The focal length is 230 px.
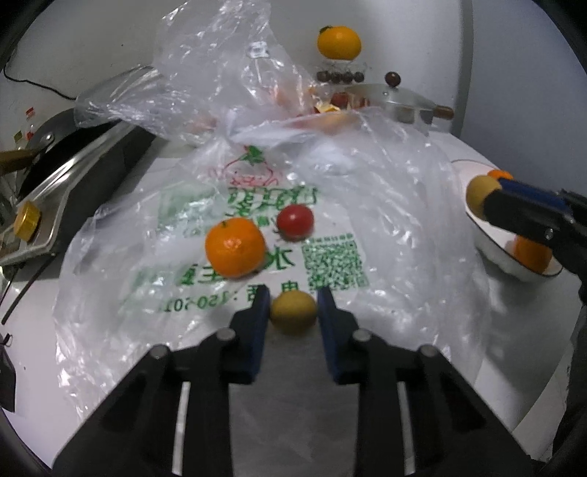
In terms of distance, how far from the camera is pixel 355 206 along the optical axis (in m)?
0.185

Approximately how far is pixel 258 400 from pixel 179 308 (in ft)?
0.259

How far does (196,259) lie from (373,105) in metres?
0.313

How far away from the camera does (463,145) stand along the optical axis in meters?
0.314

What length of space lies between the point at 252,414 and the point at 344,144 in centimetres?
20.0

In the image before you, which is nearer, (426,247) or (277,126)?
(426,247)

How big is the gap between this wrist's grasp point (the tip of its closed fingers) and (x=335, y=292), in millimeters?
29

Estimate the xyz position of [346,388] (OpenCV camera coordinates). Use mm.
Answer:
(29, 78, 95)

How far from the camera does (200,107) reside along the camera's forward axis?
0.238 metres

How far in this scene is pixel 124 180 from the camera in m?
0.278

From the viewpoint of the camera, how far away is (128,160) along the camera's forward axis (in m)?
0.273

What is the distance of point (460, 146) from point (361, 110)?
30.7 cm

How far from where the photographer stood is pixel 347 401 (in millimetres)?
90

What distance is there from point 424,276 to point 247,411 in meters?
0.135

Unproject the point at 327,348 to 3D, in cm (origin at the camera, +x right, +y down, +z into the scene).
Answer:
(1.5, 4.6, 8.5)

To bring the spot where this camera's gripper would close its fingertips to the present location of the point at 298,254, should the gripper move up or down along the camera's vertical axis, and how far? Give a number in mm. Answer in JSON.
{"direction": "up", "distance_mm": 23}

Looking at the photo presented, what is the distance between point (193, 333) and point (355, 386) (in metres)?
0.099

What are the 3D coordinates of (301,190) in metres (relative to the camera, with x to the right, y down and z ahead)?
(0.010, -0.044, 0.207)

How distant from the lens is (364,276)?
143 mm

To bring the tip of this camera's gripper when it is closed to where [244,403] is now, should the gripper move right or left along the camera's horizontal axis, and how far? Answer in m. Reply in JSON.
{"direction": "left", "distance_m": 0.024}

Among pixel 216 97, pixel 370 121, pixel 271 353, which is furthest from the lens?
pixel 216 97

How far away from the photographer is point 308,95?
277 mm

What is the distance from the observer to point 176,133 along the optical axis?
0.878 ft

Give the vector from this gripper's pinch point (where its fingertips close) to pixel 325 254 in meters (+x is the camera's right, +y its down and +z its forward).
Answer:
(0.024, -0.023, 0.029)

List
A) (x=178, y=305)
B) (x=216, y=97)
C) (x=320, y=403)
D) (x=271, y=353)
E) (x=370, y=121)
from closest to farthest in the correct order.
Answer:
(x=320, y=403) < (x=271, y=353) < (x=178, y=305) < (x=370, y=121) < (x=216, y=97)

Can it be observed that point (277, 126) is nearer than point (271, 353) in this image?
No

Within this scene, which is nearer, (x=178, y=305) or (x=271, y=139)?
(x=178, y=305)
